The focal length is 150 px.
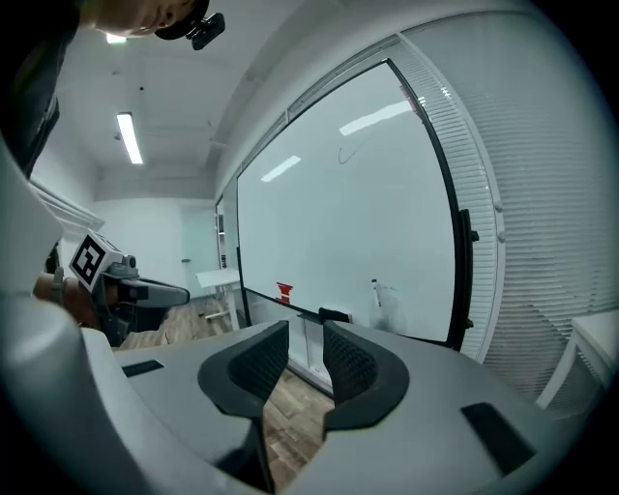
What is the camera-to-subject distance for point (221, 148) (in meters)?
2.494

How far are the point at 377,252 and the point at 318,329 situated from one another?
33.16 inches

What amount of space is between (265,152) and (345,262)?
2.545 feet

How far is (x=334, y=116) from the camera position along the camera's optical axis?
0.428 metres

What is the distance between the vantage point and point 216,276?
1701 mm

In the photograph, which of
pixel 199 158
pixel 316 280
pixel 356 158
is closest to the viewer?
pixel 356 158

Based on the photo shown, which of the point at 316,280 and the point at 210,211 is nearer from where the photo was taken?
the point at 316,280

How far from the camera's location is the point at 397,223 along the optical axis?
1.110 feet

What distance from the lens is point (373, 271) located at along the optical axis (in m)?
0.389

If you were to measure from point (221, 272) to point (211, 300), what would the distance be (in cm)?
147.8

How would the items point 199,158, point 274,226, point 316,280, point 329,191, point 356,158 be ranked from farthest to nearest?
1. point 199,158
2. point 274,226
3. point 316,280
4. point 329,191
5. point 356,158

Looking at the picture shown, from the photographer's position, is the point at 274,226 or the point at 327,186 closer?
the point at 327,186

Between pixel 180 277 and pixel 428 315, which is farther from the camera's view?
pixel 180 277

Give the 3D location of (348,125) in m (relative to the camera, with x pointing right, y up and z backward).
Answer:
(0.134, 0.415, -0.396)

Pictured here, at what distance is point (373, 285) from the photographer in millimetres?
390

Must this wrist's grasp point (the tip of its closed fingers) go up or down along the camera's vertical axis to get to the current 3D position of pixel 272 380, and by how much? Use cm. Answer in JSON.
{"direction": "down", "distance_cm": 2.7}

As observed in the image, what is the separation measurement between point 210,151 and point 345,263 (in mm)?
3681

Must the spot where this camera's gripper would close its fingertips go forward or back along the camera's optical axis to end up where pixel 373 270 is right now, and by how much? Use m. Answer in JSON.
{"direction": "forward", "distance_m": 0.283}

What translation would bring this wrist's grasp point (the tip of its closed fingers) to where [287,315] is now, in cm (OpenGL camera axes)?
(-18.5, -55.8, -114.2)

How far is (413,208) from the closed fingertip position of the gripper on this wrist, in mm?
362

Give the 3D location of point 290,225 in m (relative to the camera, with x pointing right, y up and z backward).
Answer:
(-0.079, 0.098, -0.627)

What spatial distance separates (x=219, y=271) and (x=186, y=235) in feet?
4.951

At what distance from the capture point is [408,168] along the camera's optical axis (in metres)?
0.301

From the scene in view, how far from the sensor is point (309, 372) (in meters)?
1.106

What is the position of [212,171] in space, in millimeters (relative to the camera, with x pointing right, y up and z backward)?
(-2345, 1868, -2931)

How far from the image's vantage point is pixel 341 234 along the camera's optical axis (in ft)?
1.497

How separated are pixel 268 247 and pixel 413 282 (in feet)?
2.173
